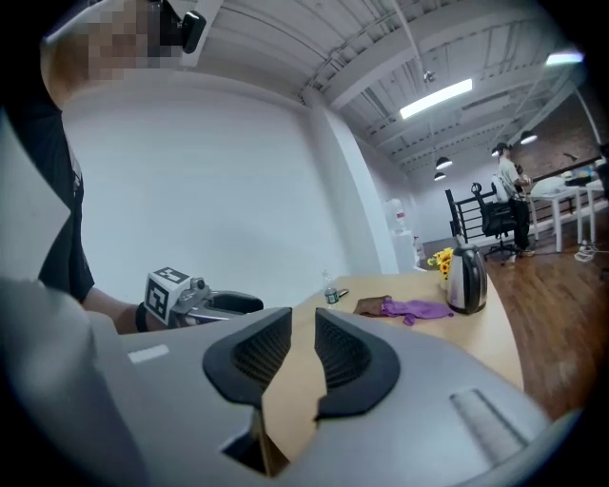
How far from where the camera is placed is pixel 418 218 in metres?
4.431

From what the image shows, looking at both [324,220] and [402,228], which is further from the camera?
[402,228]

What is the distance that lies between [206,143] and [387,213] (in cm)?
199.7

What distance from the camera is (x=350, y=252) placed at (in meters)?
1.385

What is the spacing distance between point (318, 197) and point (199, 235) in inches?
38.44

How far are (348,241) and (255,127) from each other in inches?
51.88

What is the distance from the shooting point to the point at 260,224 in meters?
0.876

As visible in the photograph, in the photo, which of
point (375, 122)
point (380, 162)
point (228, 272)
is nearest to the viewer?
point (228, 272)

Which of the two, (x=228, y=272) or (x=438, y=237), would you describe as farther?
(x=438, y=237)

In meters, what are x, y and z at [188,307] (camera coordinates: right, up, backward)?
(-0.178, -0.103, -0.172)

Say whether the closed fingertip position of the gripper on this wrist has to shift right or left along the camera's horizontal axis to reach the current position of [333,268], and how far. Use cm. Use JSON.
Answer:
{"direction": "right", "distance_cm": 24.6}

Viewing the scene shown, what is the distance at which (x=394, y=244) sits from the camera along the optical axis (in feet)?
5.437

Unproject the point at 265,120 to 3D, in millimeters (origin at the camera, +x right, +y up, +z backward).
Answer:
(-359, 1087, -1056)

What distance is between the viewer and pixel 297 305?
90.6 cm

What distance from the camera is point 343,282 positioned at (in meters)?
1.056

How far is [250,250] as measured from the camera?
80.7cm

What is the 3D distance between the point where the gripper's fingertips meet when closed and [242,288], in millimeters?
744

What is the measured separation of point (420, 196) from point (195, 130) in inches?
242.84

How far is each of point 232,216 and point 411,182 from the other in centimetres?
603.7

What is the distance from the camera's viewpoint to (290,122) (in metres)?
1.252

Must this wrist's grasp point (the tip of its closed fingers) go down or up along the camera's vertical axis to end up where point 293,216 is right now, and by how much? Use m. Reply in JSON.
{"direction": "up", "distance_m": 0.230}

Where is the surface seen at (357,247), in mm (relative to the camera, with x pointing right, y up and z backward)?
(497, -72, -1338)

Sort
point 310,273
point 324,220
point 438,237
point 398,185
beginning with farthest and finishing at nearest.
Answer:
point 438,237, point 398,185, point 324,220, point 310,273

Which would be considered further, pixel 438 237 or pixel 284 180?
pixel 438 237

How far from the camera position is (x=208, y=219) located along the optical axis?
0.687 m

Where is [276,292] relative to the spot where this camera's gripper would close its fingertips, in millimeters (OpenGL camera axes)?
(-174, -271, -746)

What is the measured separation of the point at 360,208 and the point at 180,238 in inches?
52.78
